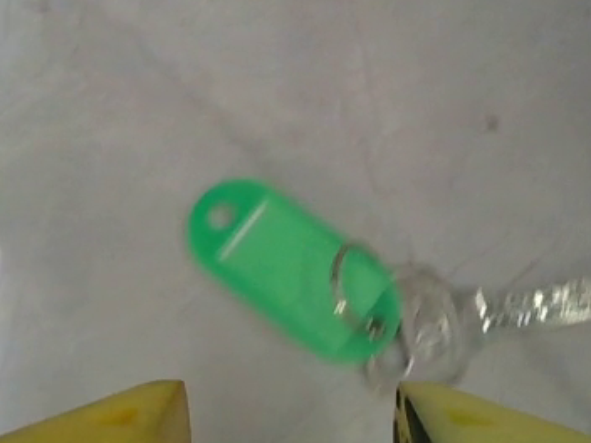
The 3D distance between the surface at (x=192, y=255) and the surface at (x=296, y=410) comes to 37mm.
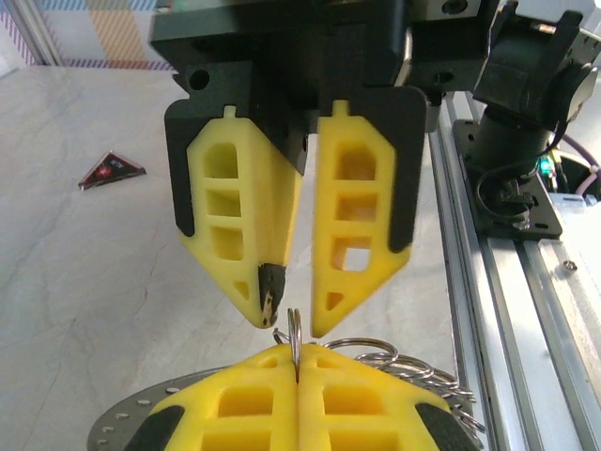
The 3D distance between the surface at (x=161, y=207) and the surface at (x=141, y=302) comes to 115mm.
